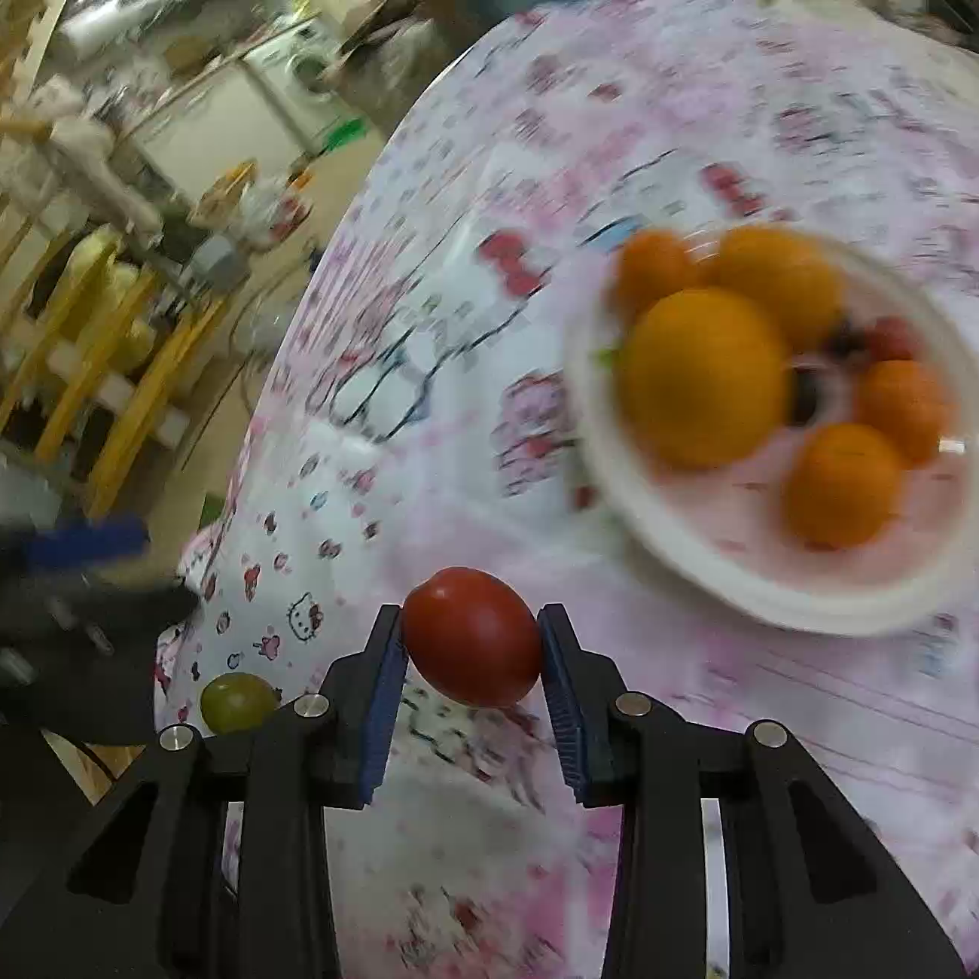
> To pass between the red tomato @ 472,637 and the big orange @ 702,379 without going around either, which side of the big orange @ 702,379 should the fingers skim past, left or right?
Left
> Suppose the robot is aiming for the green fruit @ 237,702 but is positioned above the big orange @ 702,379 by mistake. To fix this, should it move left or right?
Left
> Scrolling through this picture from its lower end, which of the big orange @ 702,379 or the red tomato @ 472,637 do you come across first?
The red tomato
> Sorting the green fruit @ 237,702 and the small orange @ 844,480 by pixel row counted from the top, largest first, which ends up first in the list: the small orange @ 844,480 or the green fruit @ 237,702?
The green fruit
> With image rows numbered from the top starting at zero, is the row number of the green fruit @ 237,702 larger than that of the small orange @ 844,480?
Yes
